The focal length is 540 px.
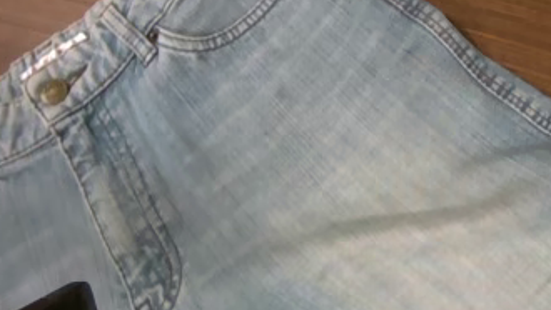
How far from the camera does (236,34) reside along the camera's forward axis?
0.340 m

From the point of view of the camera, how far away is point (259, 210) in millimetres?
317

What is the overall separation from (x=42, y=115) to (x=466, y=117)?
271 mm

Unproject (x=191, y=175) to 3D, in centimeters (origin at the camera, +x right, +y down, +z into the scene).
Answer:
(-4.8, 1.2, 33.6)

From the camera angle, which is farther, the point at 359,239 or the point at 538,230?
the point at 359,239

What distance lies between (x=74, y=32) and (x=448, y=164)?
10.31 inches

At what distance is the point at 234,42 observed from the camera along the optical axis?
13.39 inches

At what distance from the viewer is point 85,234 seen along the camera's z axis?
0.354m

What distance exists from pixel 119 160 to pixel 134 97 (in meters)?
0.040

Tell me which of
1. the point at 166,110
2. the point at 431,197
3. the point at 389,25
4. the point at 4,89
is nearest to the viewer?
the point at 431,197

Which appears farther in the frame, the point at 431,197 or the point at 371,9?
the point at 371,9

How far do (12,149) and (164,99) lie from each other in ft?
0.361

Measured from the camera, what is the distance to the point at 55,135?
0.375m

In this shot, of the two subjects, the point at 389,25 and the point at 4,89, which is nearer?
the point at 389,25

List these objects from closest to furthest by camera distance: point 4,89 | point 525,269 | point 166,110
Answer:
point 525,269
point 166,110
point 4,89

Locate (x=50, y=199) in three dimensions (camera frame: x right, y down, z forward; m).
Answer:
(-0.136, 0.026, 0.368)

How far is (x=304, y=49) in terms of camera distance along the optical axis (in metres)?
0.323

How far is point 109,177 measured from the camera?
35.5 centimetres

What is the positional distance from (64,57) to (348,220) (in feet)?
0.728

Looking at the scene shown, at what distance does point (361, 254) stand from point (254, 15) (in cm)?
15.9

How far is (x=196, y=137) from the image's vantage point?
1.112ft

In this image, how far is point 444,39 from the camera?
0.293 meters

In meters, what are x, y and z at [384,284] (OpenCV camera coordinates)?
(0.058, 0.068, 0.285)
